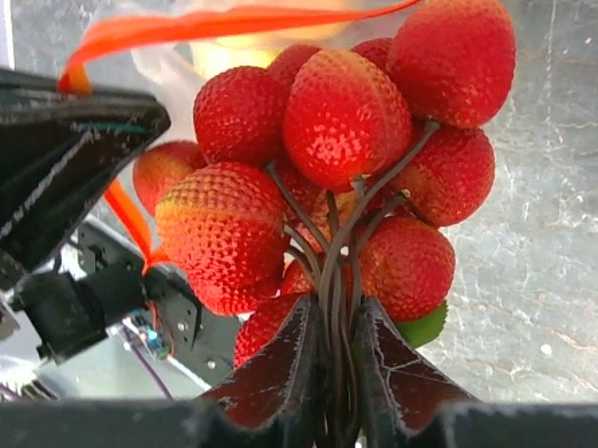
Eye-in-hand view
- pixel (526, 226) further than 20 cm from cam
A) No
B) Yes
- B) Yes
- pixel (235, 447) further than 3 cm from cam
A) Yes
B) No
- A) Yes
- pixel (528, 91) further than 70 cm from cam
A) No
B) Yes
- A) No
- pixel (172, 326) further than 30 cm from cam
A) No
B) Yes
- B) Yes
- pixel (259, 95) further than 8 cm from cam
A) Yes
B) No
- A) Yes
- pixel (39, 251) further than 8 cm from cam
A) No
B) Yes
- B) Yes
